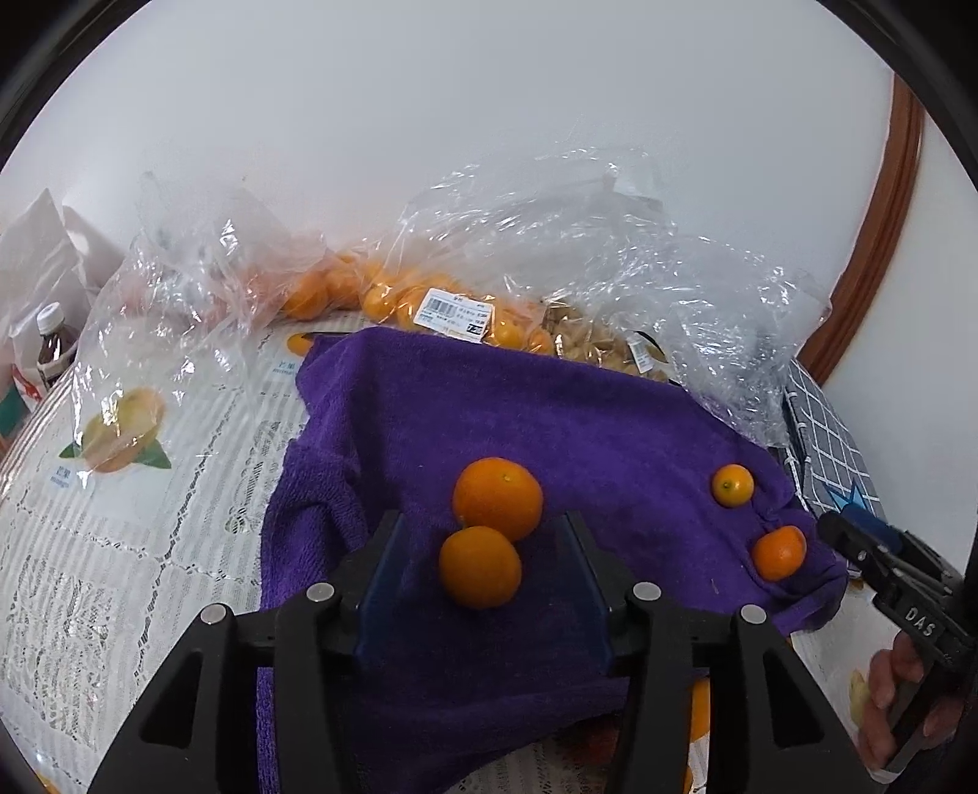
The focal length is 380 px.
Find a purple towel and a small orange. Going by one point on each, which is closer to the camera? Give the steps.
Purple towel: pixel (551, 416), depth ≈ 25.8 cm
Small orange: pixel (480, 567), depth ≈ 12.9 cm
Depths: 12.9 < 25.8
Closer: small orange
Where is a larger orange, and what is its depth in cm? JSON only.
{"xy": [499, 498], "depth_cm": 15.5}
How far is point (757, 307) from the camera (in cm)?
24.0
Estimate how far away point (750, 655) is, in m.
0.05
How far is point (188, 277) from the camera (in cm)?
17.9
